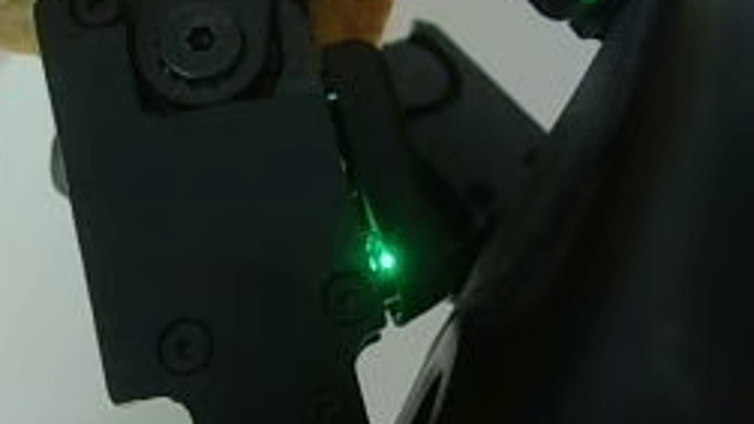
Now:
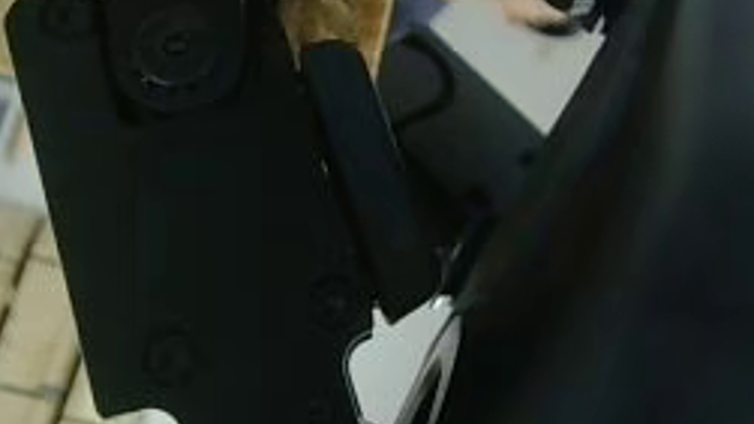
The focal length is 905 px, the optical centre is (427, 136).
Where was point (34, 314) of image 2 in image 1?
out of view
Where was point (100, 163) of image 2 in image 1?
on the gripper
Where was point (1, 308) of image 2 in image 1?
out of view
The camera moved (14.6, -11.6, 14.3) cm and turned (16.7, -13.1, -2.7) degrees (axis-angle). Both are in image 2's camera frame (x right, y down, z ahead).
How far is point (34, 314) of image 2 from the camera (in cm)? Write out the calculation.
Match in image 1: out of view, so can't triangulate
Estimated depth ≈ 322.6 cm
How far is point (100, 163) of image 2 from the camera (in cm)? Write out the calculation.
Match in image 1: it moves with the camera, so can't triangulate
Estimated depth ≈ 7.6 cm
